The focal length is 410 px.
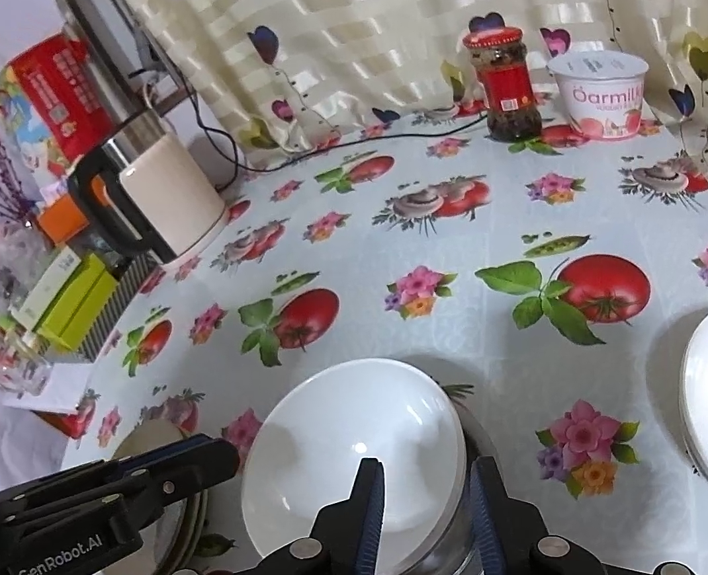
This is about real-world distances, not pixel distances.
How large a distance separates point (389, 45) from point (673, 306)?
501 millimetres

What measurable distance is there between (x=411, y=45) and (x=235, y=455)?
22.14 inches

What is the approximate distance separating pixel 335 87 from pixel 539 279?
0.453m

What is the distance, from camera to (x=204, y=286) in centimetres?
50.4

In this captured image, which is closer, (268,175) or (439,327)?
(439,327)

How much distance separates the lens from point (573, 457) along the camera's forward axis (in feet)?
0.593

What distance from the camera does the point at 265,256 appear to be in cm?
47.7

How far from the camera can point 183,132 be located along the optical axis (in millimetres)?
715

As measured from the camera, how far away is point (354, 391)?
189 millimetres

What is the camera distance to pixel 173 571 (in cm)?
21.7

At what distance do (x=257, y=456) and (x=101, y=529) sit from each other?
10.9cm

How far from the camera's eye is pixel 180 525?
9.02 inches

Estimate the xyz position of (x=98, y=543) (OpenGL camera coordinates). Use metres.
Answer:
(-0.079, -0.067, -0.084)

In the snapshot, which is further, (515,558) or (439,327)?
(439,327)

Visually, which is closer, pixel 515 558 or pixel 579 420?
pixel 515 558

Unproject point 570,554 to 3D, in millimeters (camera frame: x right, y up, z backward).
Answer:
(41, -50, -57)

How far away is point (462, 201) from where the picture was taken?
386 mm
